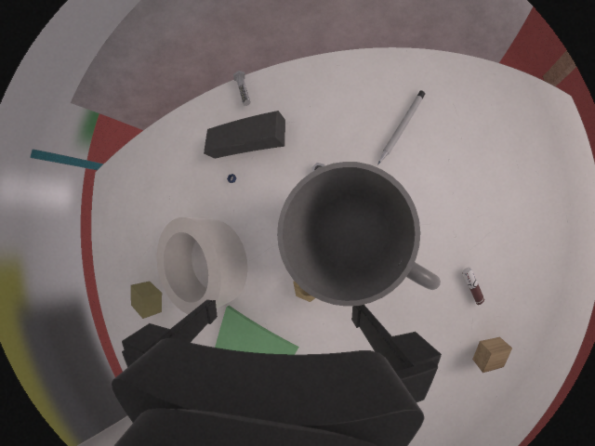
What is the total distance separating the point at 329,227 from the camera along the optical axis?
183 mm

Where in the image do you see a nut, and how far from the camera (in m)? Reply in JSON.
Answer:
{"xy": [230, 177], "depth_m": 0.219}

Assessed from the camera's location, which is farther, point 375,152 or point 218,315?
point 218,315

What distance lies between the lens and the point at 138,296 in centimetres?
22.6

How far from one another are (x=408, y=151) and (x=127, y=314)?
0.603m

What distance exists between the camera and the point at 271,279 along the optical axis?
204 mm

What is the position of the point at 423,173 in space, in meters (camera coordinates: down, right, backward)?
(-0.048, 0.121, -0.161)

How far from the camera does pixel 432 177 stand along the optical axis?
15.8 cm

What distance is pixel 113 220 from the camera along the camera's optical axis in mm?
330

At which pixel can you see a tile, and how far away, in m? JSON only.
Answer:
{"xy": [249, 335], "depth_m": 0.205}

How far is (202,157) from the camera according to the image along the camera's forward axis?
0.783 feet

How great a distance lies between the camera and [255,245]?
210mm

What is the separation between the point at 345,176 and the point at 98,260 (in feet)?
2.297

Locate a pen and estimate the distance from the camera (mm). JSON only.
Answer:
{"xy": [402, 125], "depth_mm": 161}

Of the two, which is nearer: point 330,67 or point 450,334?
point 450,334

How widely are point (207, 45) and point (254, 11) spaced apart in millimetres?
149

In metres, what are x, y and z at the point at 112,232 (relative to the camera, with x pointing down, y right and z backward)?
(0.024, -0.449, -0.333)

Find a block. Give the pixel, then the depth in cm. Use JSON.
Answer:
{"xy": [246, 135], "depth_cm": 19.0}

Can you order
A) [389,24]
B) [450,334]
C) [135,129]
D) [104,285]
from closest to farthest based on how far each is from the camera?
[450,334] < [389,24] < [104,285] < [135,129]

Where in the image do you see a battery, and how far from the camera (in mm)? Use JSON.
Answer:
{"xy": [473, 285], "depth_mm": 133}

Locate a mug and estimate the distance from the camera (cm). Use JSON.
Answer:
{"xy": [350, 235], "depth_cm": 17.7}

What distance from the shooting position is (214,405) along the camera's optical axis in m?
0.026

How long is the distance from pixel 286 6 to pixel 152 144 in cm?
39.3
